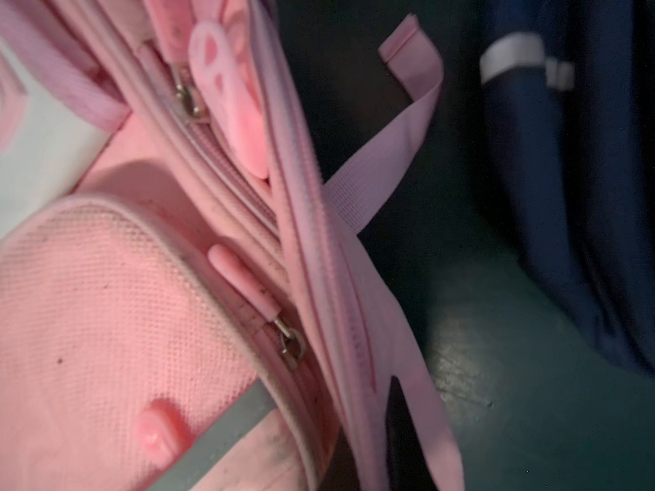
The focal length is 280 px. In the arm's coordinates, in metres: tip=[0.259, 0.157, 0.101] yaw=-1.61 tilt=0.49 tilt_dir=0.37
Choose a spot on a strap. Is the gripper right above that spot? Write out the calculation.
Strap: at (421, 79)
Going straight down, the gripper lands at: (392, 322)
Error right in the image ≈ 0.017 m
Error up in the image ≈ 0.135 m
Image right, in the arm's axes = (cos(yaw), sin(yaw)) = (cos(-1.61), sin(-1.61)) = (-0.039, -0.999)
Image up, in the arm's axes = (-sin(yaw), cos(yaw)) = (0.999, -0.039)
Move = error right × image right + error up × image up = 0.017 × (-0.039, -0.999) + 0.135 × (0.999, -0.039) = (0.134, -0.022) m
Goal = tip + move = (0.259, 0.157) + (0.134, -0.022) = (0.393, 0.135) m
Length of the move = √(0.134² + (-0.022)²) = 0.136 m
Lined up (within 0.02 m)? 0.136 ≥ 0.02, so no
